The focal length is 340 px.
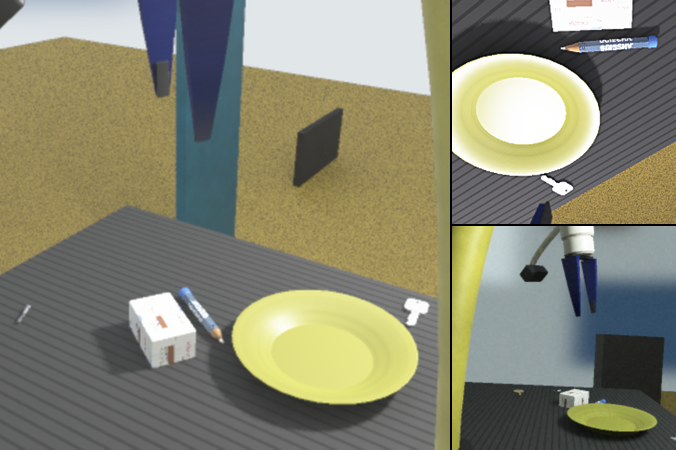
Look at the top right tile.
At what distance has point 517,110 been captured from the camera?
353mm

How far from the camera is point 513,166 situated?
15.22 inches

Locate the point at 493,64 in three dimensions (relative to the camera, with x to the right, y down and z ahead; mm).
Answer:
(-58, -40, 306)

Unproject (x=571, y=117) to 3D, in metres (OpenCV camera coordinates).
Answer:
(0.008, 0.006, 0.356)

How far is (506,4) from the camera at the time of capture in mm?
290

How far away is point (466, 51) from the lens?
31.6 centimetres

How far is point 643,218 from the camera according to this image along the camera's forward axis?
6.631 ft

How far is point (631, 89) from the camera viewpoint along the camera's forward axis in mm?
344

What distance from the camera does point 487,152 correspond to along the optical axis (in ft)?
1.236

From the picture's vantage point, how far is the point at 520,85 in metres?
0.335

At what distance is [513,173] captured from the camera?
15.29 inches
